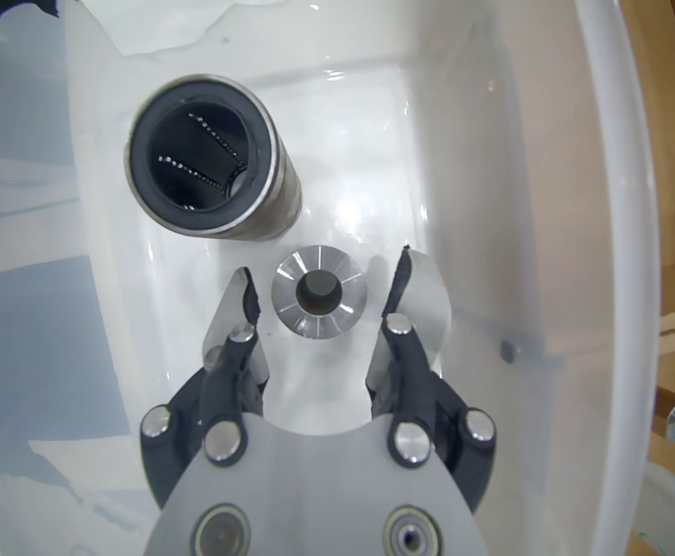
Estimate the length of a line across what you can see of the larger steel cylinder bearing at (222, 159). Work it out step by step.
Physical span ≈ 5.1 cm
Endpoints: (135, 197), (278, 135)
Span in pixels = √((278 - 135)² + (197 - 135)²) = 156 px
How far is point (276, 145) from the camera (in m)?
0.08
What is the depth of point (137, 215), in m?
0.15
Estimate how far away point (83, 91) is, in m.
0.14
